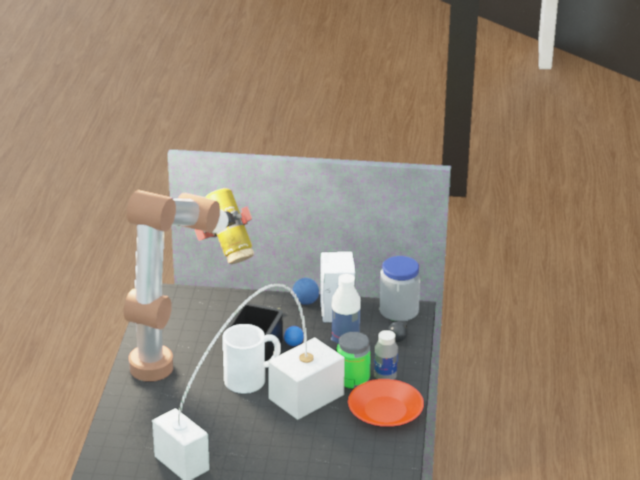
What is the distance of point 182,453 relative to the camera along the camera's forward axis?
278.8cm

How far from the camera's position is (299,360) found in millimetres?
2975

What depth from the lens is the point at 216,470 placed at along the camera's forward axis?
2846mm

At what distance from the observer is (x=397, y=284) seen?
10.479 ft

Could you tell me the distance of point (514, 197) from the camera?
17.565 feet

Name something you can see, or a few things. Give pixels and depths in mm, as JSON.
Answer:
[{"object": "jar", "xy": [355, 358], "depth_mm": 3009}, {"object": "bottle", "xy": [386, 357], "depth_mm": 3044}]

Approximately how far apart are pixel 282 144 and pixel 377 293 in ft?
6.535

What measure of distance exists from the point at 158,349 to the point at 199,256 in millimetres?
714

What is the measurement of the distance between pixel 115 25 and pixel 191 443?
4.004 m

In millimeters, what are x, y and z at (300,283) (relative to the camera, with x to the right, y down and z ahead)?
(-41, 91, 3271)

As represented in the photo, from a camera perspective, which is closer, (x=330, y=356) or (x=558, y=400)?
(x=330, y=356)

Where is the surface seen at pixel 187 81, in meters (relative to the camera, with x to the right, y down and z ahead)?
(-0.515, -0.617, 6.092)

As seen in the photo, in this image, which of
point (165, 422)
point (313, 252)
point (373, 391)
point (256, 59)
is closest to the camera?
point (165, 422)

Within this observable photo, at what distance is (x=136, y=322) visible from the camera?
9.895ft

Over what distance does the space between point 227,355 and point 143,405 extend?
0.187 metres

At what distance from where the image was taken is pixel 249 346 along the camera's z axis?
3.073 metres

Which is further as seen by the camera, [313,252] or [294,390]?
[313,252]

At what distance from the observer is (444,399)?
173.34 inches
